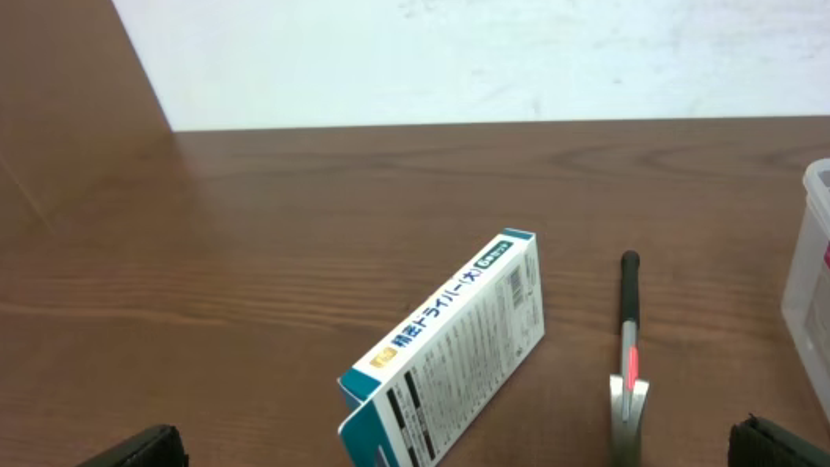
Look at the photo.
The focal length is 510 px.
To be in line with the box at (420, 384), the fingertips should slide 2.4 cm left.
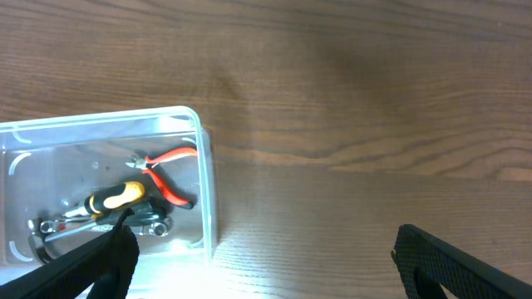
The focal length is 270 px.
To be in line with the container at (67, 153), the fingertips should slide 27.5 cm left.
